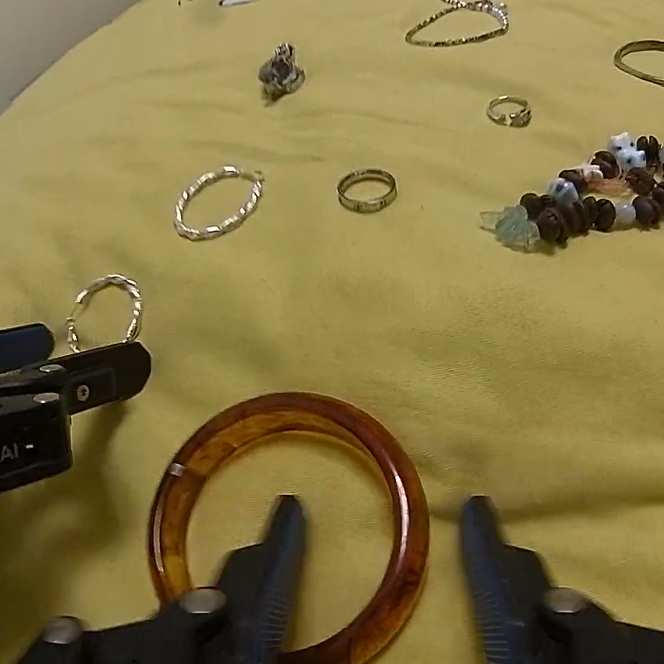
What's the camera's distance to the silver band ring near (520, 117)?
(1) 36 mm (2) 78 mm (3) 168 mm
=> 3
